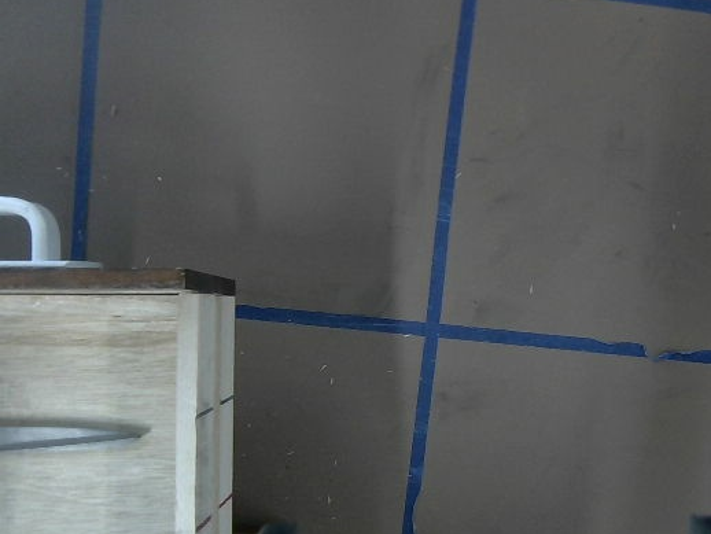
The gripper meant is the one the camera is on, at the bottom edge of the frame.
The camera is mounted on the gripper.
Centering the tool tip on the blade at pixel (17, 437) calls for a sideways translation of 23 cm to the left.
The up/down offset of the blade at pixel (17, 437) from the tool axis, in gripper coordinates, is 3 cm down.
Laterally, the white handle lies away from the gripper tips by 20 cm to the left.
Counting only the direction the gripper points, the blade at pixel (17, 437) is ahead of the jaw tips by 16 cm.
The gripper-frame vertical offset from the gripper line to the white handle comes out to 8 cm up.
